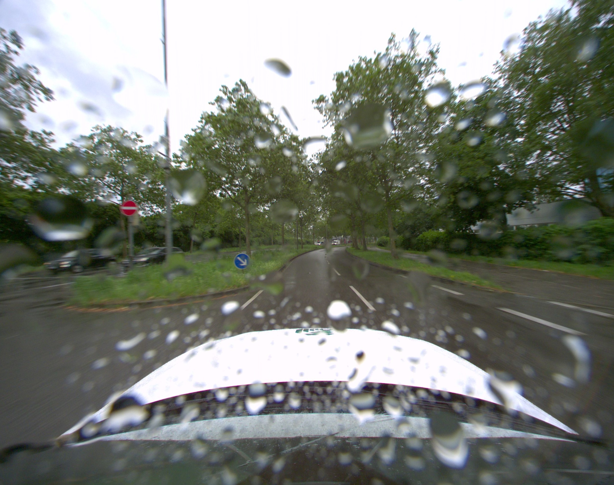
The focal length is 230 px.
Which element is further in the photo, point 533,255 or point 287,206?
point 287,206

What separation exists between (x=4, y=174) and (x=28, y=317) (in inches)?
631

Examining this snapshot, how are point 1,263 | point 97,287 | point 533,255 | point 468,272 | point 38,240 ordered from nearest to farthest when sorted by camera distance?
point 97,287 < point 468,272 < point 533,255 < point 1,263 < point 38,240

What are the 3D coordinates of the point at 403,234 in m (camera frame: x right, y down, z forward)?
(15.46, -1.12, 38.45)

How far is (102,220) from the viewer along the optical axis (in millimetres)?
25779

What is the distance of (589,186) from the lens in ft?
54.4

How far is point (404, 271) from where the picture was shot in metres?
12.0

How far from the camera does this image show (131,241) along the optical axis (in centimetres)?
3129

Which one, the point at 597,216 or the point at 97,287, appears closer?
the point at 97,287

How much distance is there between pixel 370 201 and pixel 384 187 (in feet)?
48.1

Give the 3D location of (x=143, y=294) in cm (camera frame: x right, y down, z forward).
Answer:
(-464, 145, 635)

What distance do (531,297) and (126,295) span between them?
11213 millimetres

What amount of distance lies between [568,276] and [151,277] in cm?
1524

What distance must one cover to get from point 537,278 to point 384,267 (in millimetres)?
6698

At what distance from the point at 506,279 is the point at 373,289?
5.79 meters

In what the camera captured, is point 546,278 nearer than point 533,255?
Yes

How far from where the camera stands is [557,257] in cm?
1304

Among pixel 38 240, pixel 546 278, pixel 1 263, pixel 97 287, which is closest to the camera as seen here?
pixel 97 287

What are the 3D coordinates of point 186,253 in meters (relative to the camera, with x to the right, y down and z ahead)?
(-4.39, 0.42, 8.09)

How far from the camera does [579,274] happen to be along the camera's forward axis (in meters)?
9.23

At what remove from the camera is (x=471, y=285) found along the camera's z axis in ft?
27.3

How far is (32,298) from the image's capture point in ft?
24.5

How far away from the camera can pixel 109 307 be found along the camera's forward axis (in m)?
5.96
